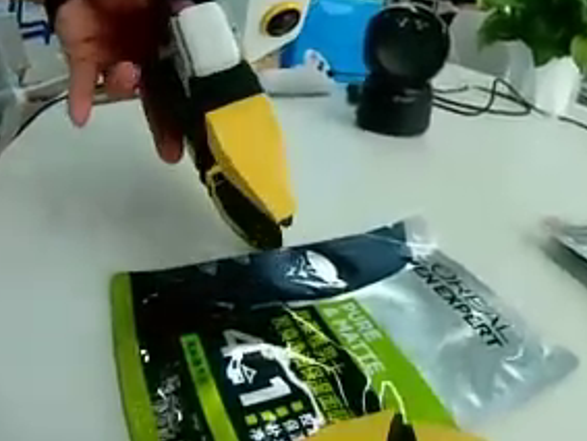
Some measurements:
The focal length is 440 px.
depth to pixel (229, 417): 0.123 meters
depth to pixel (50, 282): 0.182 meters
depth to pixel (104, 116): 0.444 meters
depth to pixel (303, 38): 0.655 meters
